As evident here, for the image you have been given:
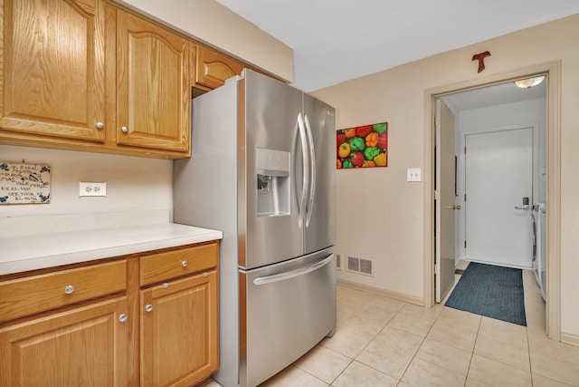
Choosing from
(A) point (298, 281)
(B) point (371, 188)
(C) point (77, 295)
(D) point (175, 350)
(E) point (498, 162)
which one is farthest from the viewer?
(E) point (498, 162)

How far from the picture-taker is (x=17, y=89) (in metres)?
1.15

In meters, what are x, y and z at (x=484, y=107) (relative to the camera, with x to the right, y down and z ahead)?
(2.94, -1.30, 4.02)

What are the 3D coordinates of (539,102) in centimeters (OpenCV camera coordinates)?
(341, -123, 364)

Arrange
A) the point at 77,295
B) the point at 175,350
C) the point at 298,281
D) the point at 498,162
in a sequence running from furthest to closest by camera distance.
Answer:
the point at 498,162, the point at 298,281, the point at 175,350, the point at 77,295

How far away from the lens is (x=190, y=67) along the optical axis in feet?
5.65

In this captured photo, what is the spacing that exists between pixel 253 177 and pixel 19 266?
96 centimetres

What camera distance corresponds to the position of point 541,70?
2014mm

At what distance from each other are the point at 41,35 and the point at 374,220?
2.83 meters

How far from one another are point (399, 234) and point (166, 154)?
227 centimetres

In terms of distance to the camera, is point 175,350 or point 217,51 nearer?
point 175,350

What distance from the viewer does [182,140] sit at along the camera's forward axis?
1.69m

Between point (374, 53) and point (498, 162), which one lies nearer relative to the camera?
point (374, 53)

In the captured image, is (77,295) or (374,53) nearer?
(77,295)

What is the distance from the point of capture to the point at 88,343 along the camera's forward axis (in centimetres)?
108

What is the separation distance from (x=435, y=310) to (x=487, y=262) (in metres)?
2.26

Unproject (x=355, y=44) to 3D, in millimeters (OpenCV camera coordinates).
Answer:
(573, -1297, 2334)

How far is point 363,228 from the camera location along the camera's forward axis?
9.74 feet

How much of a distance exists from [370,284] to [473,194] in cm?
253

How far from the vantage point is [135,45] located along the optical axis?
147 centimetres

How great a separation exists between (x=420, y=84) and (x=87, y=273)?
292 centimetres

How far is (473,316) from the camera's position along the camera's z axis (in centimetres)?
238

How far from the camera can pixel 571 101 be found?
6.26 ft
